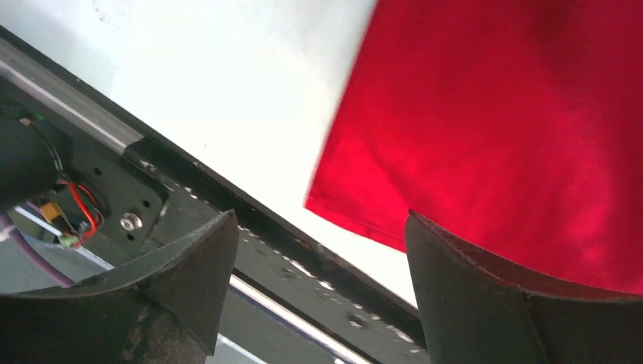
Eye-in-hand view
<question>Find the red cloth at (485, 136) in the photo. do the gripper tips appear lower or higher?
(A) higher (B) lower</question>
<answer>(B)</answer>
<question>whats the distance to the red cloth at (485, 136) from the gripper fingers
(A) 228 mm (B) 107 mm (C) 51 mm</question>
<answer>(B)</answer>
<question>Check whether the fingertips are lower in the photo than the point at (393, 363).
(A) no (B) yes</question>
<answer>(A)</answer>
